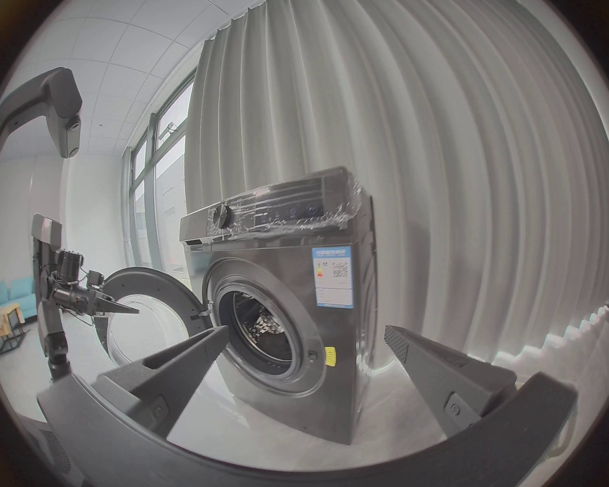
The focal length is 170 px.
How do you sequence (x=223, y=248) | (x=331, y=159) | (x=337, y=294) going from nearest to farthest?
(x=337, y=294), (x=223, y=248), (x=331, y=159)

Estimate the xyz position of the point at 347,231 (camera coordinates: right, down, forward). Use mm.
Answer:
(68, -19, 261)

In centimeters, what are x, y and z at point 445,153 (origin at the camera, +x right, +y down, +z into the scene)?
(57.2, -36.8, 50.6)

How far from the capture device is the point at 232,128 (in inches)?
33.89

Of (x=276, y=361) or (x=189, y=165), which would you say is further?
(x=189, y=165)

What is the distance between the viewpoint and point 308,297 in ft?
1.03

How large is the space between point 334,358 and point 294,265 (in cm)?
21.4

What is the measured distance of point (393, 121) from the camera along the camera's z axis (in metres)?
0.56

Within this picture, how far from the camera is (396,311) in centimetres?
67.0

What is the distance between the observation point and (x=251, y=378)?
479 mm

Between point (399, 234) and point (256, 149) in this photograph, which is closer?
point (399, 234)

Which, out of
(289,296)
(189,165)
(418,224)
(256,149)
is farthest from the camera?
(189,165)

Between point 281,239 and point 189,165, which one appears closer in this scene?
point 281,239

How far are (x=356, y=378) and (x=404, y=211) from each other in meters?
0.62

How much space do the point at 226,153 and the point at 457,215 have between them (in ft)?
4.00

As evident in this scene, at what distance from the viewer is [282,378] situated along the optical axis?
1.318ft

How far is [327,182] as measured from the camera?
0.867 ft

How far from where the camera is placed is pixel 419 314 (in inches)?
23.53

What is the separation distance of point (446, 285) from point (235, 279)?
32.41 inches

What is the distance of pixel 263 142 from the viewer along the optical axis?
2.676ft

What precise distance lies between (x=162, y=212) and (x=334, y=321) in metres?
2.63

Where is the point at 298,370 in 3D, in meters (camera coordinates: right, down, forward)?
(-0.016, 0.324, 0.369)

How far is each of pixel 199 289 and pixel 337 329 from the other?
1.587 ft
